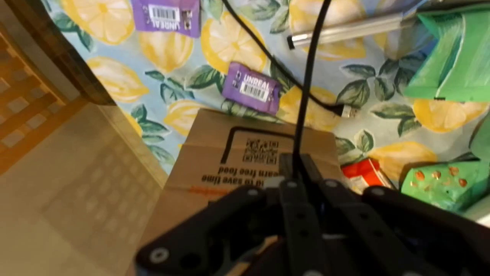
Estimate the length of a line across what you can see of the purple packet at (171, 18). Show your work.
True size ≈ 7.2 cm
Endpoints: (134, 18), (199, 18)
Size in the image = 199 - 134 = 65 px
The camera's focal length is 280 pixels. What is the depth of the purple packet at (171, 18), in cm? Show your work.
Depth = focal length * true size / size in the image = 280 * 7.2 / 65 = 31.0 cm
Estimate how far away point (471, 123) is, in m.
0.32
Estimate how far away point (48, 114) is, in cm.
68.3
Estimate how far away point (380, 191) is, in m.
0.12
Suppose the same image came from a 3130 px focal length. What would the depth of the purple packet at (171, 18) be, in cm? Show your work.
Depth = focal length * true size / size in the image = 3130 * 7.2 / 65 = 346.7 cm
